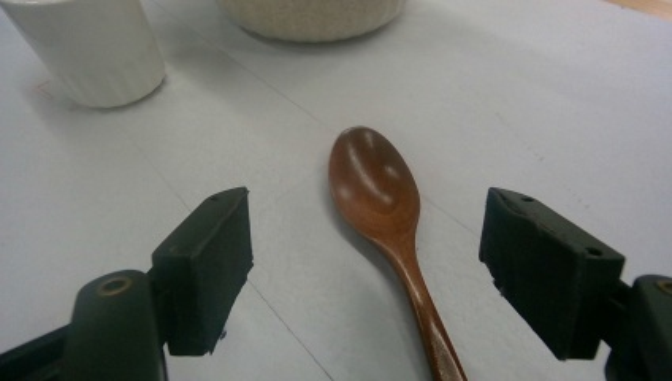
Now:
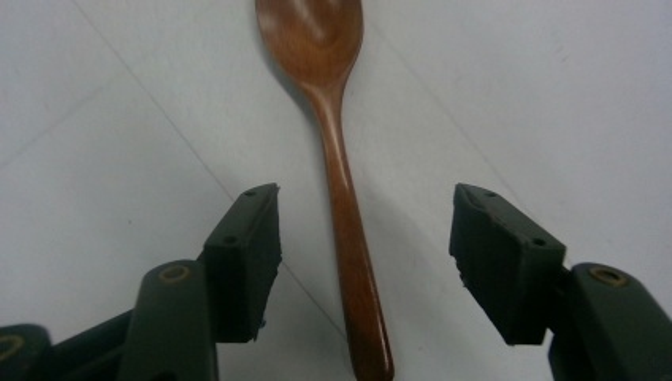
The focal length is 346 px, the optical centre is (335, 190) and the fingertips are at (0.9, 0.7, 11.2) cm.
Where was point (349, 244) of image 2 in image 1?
out of view
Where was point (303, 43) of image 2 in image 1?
[370, 211]
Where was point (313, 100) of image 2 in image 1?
[386, 254]
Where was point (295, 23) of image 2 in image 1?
[362, 195]
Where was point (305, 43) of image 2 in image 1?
[371, 211]
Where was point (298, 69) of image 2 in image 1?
[370, 229]
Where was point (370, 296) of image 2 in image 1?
out of view
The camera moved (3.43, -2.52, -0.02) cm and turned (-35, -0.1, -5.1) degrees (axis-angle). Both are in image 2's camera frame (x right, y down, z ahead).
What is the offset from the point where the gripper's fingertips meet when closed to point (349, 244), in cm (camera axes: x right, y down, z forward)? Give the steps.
Match in image 1: out of view, so can't triangulate
Estimated depth ~ 13.8 cm
Right of the camera = (x - centre x) * depth / focal length = (349 - 335) * 13.8 / 346 = 0.6 cm
Down from the camera = (y - centre y) * depth / focal length = (244 - 190) * 13.8 / 346 = 2.2 cm
From the fingertips = (right, down, depth) - fingertips = (0.6, 2.2, 13.8) - (0.9, 0.7, 11.2) = (-0.3, 1.5, 2.6) cm
Between the fingers? no
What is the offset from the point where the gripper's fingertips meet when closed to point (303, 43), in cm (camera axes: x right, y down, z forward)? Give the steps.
Match in image 1: (370, 211)
Lens distortion: small
With the camera's turn undone = (370, 211) rotated by (35, 0.1, 5.1) degrees = (385, -18)
Disparity in x = 385 - 303 = 82 px
Pixels from centre = 385 - 335 = 50 px
Depth = (focal length * move right - pixels from centre * move ahead) / disparity = (346 * 3.43 - 50 * (-0.02)) / 82 = (1186.78 - (-1)) / 82 = 1187.78 / 82 = 14.5 cm
Right of the camera = (x - centre x) * depth / focal length = (303 - 335) * 14.5 / 346 = -1.3 cm
Down from the camera = (y - centre y) * depth / focal length = (43 - 190) * 14.5 / 346 = -6.2 cm
From the fingertips = (right, down, depth) - fingertips = (-1.3, -6.2, 14.5) - (0.9, 0.7, 11.2) = (-2.2, -6.9, 3.3) cm
Between the fingers? no
